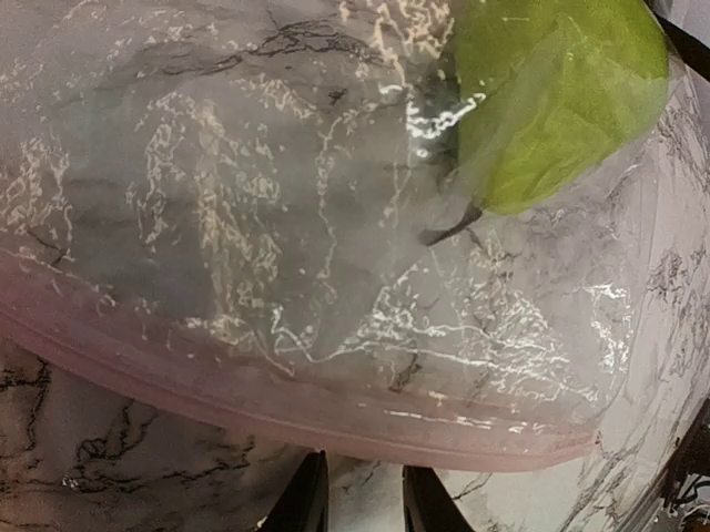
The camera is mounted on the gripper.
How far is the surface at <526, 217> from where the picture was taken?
13.6cm
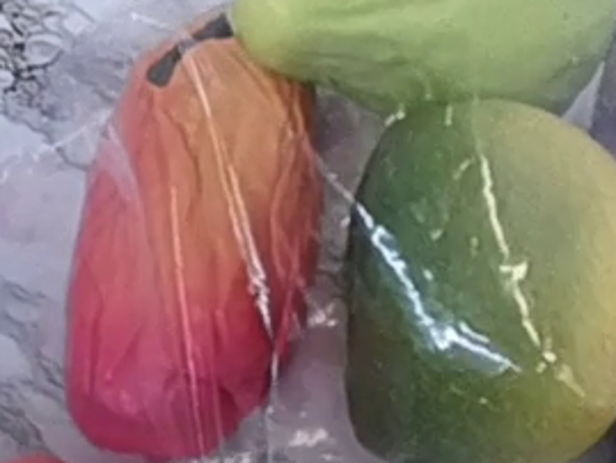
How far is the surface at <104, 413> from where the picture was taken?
15.2cm
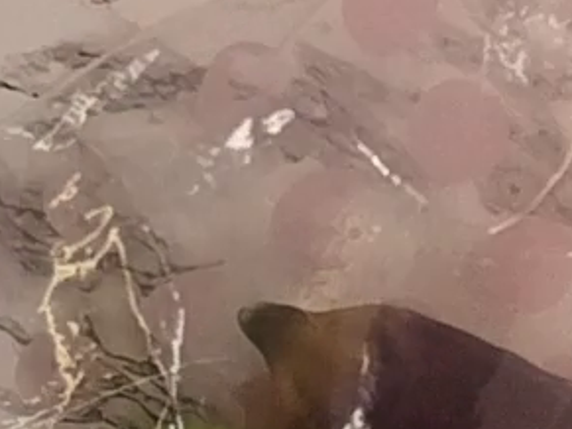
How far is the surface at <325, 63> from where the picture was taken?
20.2cm
